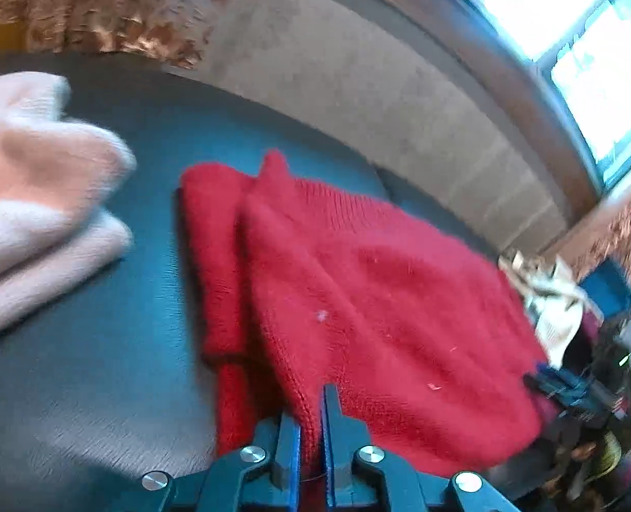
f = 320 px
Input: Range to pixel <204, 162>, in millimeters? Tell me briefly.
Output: I'd estimate 284 mm.
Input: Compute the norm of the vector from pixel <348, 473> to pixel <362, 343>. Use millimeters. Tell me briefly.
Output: Best guess: 95 mm.
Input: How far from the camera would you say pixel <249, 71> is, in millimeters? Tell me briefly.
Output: The depth is 616 mm.
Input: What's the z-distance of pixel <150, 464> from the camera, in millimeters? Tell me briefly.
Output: About 100 mm.
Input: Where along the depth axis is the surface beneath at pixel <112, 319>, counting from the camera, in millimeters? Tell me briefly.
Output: It's roughly 134 mm from the lens.
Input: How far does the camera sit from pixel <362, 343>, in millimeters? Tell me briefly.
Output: Roughly 161 mm from the viewpoint.
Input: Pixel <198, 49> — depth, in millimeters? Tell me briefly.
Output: Its depth is about 434 mm.
